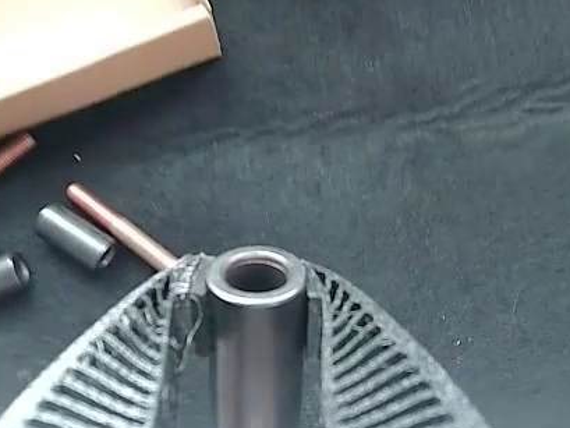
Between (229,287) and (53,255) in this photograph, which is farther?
(53,255)

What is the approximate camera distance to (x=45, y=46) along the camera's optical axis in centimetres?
32.0

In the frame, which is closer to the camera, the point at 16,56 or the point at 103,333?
the point at 103,333

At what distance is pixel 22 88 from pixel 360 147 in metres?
0.159

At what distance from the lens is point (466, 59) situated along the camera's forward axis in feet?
1.046

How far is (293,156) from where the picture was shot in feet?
1.021

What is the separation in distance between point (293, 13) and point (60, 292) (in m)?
0.182

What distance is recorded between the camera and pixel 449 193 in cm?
30.6

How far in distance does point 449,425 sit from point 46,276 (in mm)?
252

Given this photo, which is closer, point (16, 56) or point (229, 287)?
point (229, 287)

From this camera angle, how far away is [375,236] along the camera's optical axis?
302 mm

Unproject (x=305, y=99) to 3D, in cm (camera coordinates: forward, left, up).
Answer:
(31.7, -1.1, 5.8)

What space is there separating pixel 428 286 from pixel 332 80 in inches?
4.40

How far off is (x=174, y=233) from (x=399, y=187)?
0.363 feet

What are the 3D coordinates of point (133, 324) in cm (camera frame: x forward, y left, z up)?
(10.8, 2.6, -1.9)

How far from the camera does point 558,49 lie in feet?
1.044

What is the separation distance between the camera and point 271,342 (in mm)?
120

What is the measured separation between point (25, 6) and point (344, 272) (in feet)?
0.706

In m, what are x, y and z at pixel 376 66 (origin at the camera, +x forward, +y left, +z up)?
(0.319, -0.047, 0.075)

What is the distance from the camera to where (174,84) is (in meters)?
0.320

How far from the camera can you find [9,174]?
312 millimetres
